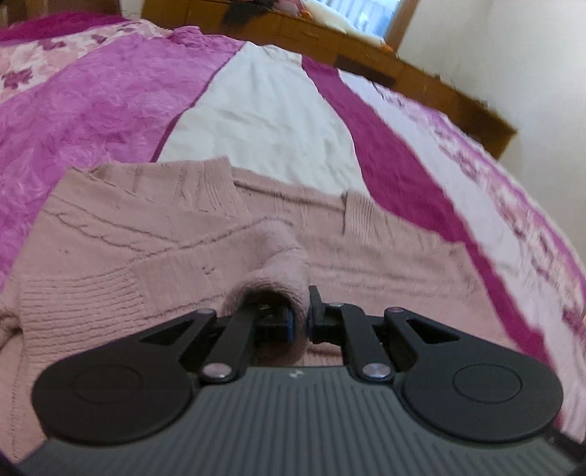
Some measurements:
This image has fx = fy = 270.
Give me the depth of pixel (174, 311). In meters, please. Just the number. 0.142
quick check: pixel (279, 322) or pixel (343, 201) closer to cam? pixel (279, 322)
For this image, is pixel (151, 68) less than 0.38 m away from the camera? Nope
